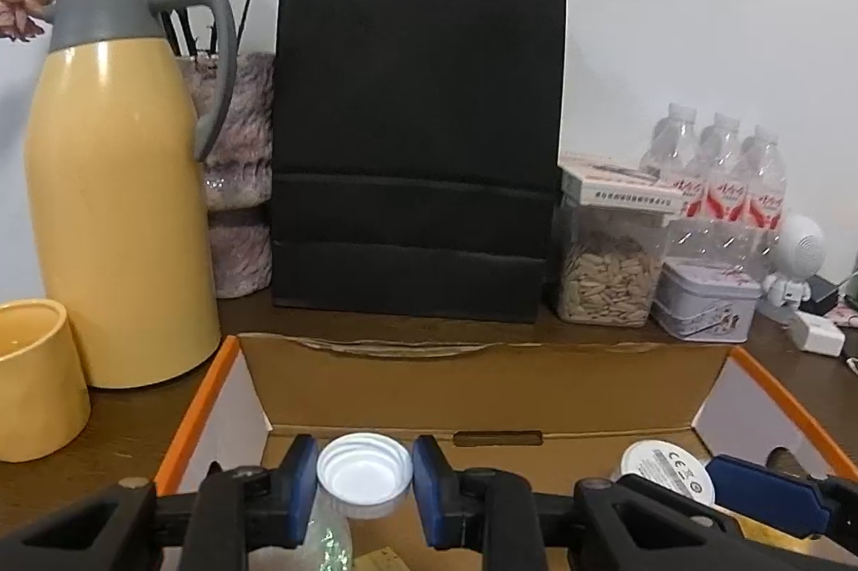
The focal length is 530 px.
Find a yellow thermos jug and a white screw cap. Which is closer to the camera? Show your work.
Yellow thermos jug: at (114, 208), depth ≈ 31.7 cm
White screw cap: at (364, 474), depth ≈ 13.1 cm
Depths: 13.1 < 31.7
Closer: white screw cap
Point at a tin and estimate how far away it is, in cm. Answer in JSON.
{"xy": [707, 301], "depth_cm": 42.8}
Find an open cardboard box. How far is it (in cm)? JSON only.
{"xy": [479, 362], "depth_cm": 30.0}
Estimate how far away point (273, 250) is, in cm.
47.9
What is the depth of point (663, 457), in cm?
21.1
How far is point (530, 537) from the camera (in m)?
0.076
